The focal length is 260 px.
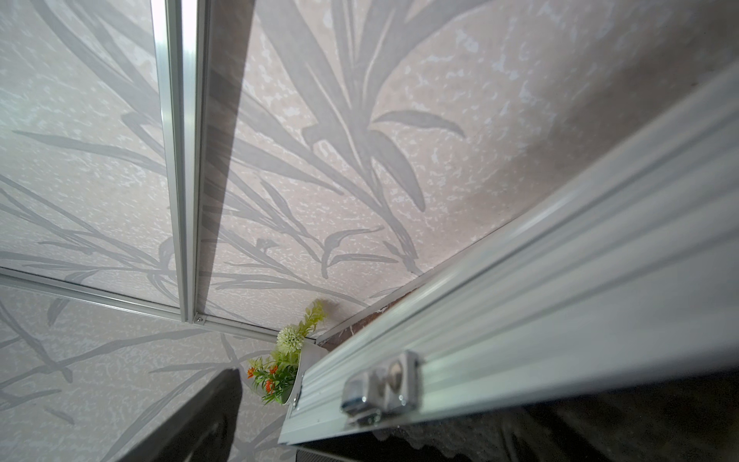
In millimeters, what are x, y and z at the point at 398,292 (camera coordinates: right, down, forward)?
(78, 117, 543)

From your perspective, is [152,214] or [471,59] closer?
[471,59]

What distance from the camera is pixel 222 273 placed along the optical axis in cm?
58.2

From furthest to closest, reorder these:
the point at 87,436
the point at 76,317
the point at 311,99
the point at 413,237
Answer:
the point at 76,317
the point at 87,436
the point at 413,237
the point at 311,99

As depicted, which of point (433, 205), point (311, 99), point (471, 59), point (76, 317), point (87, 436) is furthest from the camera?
point (76, 317)

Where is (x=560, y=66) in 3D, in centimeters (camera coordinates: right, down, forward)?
(16.7, -13.0, 21.7)

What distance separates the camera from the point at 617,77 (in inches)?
8.65

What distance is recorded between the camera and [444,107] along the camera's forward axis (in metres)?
0.253

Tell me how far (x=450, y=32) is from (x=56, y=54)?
360 millimetres

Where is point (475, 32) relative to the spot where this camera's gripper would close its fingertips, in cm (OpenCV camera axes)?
(9.0, -19.8, 11.0)

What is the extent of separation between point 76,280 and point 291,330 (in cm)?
60.1

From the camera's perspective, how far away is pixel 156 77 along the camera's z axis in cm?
25.4

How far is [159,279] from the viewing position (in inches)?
24.89

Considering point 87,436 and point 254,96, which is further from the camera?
point 87,436

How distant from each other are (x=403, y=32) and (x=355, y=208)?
211 mm

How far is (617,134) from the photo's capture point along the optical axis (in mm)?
256

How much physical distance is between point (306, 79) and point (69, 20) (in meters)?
0.202

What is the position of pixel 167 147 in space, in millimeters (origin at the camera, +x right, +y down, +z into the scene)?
(-198, -81, 265)

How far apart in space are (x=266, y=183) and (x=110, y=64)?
0.580 feet

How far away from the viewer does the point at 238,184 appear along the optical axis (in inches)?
14.23

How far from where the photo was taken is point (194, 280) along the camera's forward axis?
1.784ft

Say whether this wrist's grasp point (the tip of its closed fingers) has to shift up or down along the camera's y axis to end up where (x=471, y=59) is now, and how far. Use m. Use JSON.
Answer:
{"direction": "up", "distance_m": 0.187}

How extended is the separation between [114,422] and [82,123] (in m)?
0.704

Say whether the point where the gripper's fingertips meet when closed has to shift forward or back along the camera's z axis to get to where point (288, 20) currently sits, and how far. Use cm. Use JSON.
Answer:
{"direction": "forward", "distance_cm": 11.5}

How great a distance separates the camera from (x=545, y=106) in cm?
24.3

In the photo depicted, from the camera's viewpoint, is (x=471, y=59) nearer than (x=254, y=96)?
Yes

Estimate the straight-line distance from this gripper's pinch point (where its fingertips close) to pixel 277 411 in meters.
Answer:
0.887
